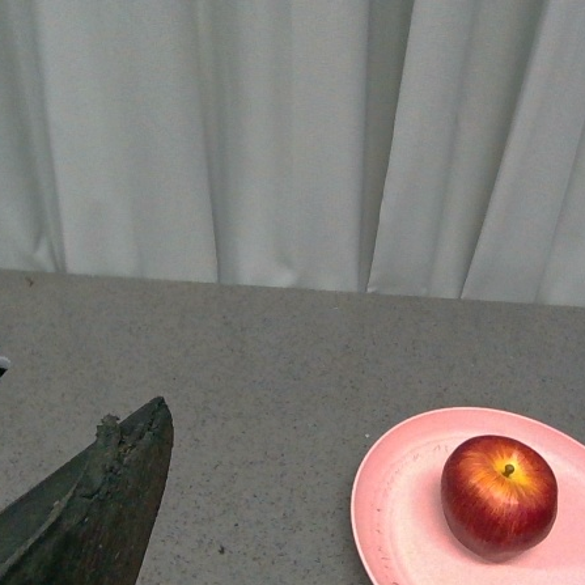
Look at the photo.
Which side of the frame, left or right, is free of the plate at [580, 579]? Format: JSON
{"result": "left"}
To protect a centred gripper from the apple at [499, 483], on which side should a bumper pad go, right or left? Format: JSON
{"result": "right"}
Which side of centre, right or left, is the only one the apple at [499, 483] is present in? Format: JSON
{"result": "right"}
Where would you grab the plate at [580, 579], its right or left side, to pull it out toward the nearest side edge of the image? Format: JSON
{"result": "right"}
